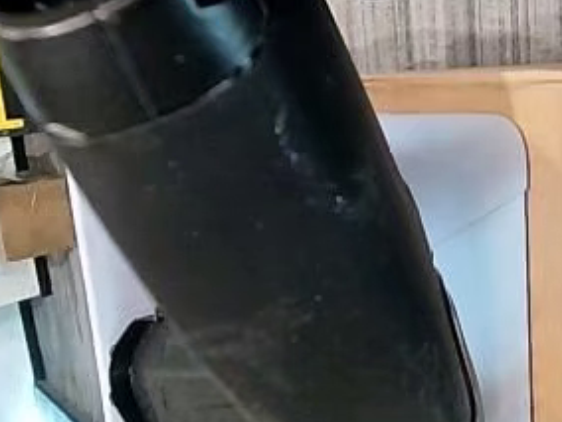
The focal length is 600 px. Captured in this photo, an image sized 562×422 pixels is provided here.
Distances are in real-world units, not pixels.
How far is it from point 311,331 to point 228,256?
0.015 m

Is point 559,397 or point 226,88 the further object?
point 559,397

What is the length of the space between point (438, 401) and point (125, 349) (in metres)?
0.678

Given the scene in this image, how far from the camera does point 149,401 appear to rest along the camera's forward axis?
709mm

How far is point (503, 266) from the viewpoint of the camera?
0.545 m

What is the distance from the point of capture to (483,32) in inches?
29.14

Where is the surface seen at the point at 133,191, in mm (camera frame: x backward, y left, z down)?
(-68, 16, -2)

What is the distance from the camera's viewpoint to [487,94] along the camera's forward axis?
56.6 cm

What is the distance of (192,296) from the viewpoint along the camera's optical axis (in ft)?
0.249

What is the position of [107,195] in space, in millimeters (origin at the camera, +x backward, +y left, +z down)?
(-70, 19, -2)

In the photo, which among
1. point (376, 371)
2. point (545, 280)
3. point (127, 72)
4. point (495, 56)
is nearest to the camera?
point (127, 72)

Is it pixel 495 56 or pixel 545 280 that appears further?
pixel 495 56

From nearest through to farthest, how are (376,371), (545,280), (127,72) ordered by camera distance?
(127,72) → (376,371) → (545,280)

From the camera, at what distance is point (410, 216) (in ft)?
0.265

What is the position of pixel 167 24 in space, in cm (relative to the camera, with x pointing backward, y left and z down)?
(-5.7, 1.1, -1.8)

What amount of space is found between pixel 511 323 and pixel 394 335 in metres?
0.532

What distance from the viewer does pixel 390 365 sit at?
0.082 metres

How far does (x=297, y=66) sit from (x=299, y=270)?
0.95 inches

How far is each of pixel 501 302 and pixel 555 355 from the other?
0.084m

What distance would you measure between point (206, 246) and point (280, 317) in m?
0.013

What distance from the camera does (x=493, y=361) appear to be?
548 millimetres

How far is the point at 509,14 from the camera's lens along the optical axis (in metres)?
0.702
